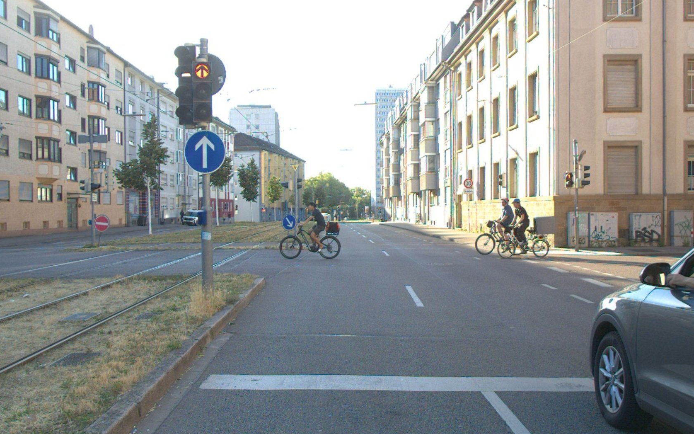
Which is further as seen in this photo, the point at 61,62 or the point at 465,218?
the point at 61,62

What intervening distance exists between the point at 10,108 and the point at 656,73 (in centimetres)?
3785

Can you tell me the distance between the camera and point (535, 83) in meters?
30.5

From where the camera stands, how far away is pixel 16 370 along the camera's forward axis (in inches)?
243

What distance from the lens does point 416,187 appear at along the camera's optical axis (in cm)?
6565

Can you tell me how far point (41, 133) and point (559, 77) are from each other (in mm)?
35999

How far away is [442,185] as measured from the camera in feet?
173

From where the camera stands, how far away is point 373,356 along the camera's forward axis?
707 cm

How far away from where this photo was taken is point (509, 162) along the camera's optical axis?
113 feet

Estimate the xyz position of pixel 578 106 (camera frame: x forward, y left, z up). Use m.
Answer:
(27.46, -9.48, 4.31)

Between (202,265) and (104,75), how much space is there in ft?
149

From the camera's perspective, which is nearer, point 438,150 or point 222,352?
point 222,352

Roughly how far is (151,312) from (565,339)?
5.63m

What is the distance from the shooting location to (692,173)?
91.4ft

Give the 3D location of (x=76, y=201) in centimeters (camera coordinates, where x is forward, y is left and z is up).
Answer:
(5424, 2199, 119)

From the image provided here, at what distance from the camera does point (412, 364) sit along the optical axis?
22.3 ft

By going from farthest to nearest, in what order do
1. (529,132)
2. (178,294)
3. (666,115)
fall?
(529,132) → (666,115) → (178,294)

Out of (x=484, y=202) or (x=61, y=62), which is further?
(x=61, y=62)

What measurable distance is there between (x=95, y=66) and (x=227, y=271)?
46935 mm

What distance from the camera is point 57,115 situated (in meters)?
48.8

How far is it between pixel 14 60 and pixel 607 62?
36.4 metres

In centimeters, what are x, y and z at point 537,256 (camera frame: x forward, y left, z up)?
(2209, -628, -125)

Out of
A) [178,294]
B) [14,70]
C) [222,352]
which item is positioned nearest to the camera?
[222,352]
